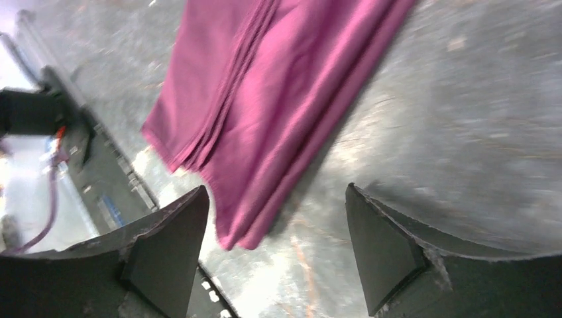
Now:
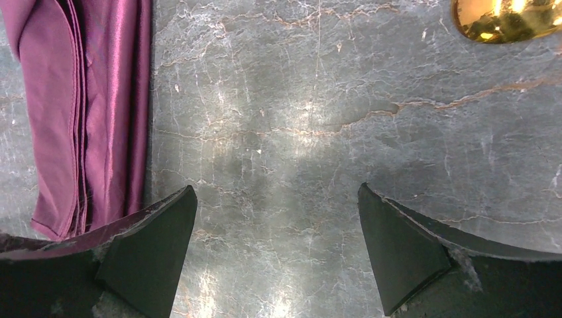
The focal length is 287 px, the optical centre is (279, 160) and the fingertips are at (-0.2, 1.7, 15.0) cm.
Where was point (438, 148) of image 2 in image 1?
out of view
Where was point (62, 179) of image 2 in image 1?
[195, 93]
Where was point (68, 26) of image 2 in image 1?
out of view
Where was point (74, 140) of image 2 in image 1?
[237, 56]
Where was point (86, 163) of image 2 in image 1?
[239, 89]
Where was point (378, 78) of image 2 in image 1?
out of view
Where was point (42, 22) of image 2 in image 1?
out of view
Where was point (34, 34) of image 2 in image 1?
out of view
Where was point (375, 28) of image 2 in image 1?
out of view
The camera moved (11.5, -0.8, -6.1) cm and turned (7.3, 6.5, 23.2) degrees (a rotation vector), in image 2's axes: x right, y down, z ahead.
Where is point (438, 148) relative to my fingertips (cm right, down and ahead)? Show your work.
Same point in image 1: out of view, so can't triangulate
Depth ≈ 13.4 cm
Right of the camera = (x − centre x) × depth / focal length = (438 − 279) × 13.4 / 287 = 7.4 cm
Down from the camera = (y − centre y) × depth / focal length = (148 − 160) × 13.4 / 287 = -0.6 cm
Offset = (right, down, depth) − fingertips = (7.4, -0.6, 13.4) − (-0.2, 1.7, 15.0) = (7.6, -2.3, -1.6) cm
If I closed now, would that point be between the fingertips? no
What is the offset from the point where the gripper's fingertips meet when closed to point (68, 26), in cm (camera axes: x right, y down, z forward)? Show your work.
Same point in image 1: out of view, so can't triangulate
Depth ≈ 24.0 cm
Right of the camera ≈ -17.8 cm
Down from the camera ≈ -11.3 cm
Offset = (right, down, depth) − fingertips = (-17.8, -11.3, 24.0) − (-0.2, 1.7, 15.0) = (-17.6, -13.0, 9.0) cm
If I closed now, would that point be between the fingertips? no
